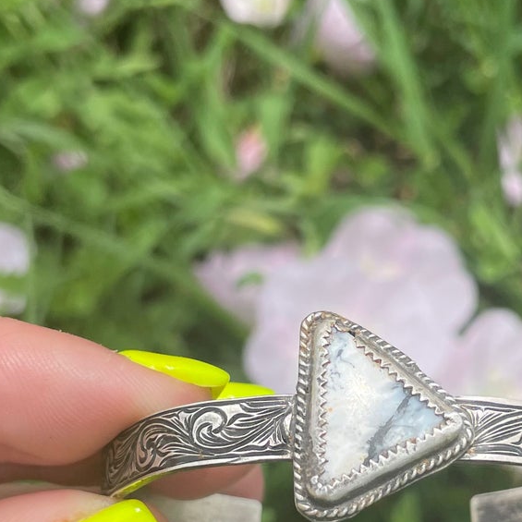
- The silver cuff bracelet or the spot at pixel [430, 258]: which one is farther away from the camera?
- the spot at pixel [430, 258]
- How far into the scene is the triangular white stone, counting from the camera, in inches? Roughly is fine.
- ~7 inches
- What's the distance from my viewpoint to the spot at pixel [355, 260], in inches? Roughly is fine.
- ~10 inches
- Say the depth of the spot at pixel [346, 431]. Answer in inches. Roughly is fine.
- ~7 inches
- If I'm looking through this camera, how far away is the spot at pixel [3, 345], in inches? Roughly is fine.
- ~8 inches
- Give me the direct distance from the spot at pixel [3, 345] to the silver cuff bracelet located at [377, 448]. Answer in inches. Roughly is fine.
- ~2 inches
